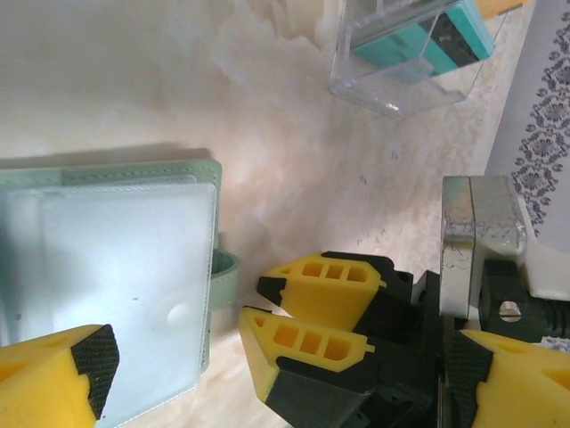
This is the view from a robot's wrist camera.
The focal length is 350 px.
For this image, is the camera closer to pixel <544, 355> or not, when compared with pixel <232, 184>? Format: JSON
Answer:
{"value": true}
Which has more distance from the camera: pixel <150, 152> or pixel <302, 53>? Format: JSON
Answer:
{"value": "pixel <302, 53>"}
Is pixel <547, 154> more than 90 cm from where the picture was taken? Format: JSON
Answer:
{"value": false}
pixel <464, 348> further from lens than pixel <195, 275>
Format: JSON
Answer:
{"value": false}
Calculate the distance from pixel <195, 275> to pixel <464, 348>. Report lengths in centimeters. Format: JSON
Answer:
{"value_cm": 9.3}
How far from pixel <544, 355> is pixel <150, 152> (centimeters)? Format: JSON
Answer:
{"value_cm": 12.5}
